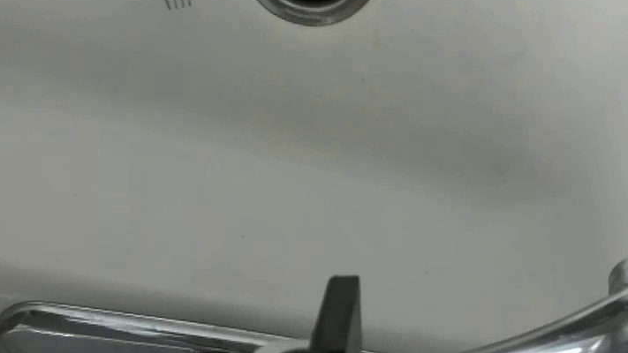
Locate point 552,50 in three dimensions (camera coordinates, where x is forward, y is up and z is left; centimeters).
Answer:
(53.8, 10.8, -20.3)

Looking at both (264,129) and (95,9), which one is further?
(264,129)

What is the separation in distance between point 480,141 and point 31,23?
1.203 ft

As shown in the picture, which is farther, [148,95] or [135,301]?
[148,95]

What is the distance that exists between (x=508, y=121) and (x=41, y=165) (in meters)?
0.376

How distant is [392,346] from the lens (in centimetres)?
43.2

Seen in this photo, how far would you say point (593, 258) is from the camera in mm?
517

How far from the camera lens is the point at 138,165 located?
1.790ft

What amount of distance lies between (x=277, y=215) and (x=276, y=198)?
25 millimetres

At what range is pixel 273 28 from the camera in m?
0.540

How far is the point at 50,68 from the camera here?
0.545 metres

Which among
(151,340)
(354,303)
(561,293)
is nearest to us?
(354,303)

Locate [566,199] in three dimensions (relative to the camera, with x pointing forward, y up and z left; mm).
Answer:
(568, -20, -231)

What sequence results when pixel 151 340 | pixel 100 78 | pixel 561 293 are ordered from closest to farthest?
pixel 151 340
pixel 561 293
pixel 100 78

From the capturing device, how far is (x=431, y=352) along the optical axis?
436mm

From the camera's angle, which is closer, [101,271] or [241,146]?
[101,271]

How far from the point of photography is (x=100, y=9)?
53.0 centimetres

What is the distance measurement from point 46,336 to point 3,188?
0.125 metres

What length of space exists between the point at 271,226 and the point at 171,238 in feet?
0.263

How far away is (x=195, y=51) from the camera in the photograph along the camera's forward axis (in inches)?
21.51

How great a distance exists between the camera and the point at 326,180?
57.5 cm

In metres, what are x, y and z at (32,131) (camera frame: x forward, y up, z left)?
(0.553, 0.034, 0.217)

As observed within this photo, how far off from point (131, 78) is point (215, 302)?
219 mm
